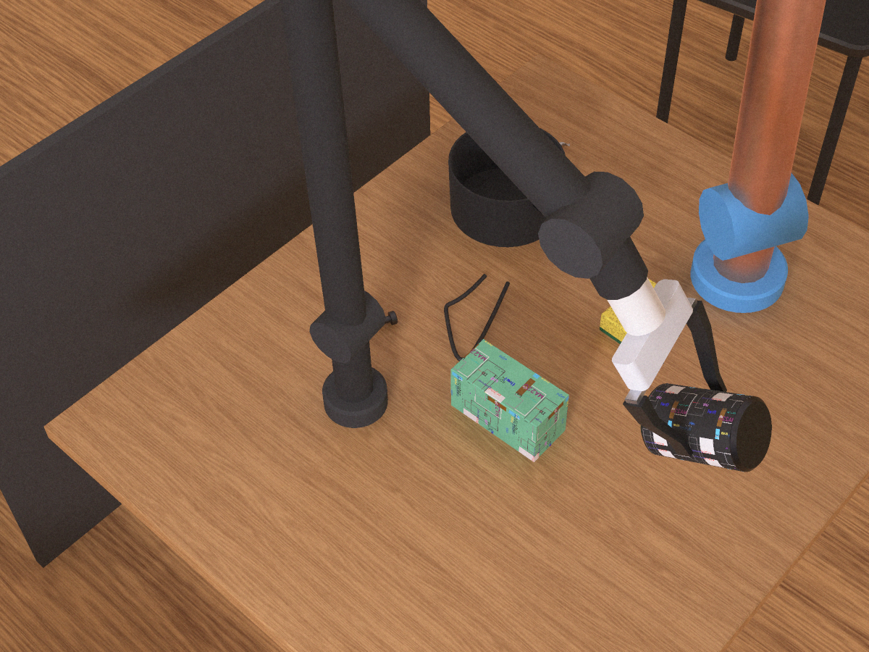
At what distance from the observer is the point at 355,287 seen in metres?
1.52

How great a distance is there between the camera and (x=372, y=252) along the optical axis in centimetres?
189.6

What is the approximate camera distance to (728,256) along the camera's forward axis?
1729 millimetres

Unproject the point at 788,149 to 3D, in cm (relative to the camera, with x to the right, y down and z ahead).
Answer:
(44.3, -22.1, 163.2)

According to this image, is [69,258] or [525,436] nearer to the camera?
[525,436]

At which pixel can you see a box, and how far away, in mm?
(509, 400), 1625 mm

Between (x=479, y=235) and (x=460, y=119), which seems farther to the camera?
(x=479, y=235)

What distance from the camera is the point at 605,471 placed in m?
1.65

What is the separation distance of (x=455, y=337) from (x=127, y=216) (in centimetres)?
58.4

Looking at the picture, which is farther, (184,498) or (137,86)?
(137,86)

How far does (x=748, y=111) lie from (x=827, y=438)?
432mm

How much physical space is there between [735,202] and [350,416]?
0.57m

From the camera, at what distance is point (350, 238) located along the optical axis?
4.783 ft

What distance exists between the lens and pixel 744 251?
1723 millimetres

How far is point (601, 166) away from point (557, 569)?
0.70 meters

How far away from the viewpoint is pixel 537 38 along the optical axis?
328.3 cm

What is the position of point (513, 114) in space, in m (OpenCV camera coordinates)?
(0.068, -0.181, 1.120)

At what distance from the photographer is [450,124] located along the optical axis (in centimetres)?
206.9
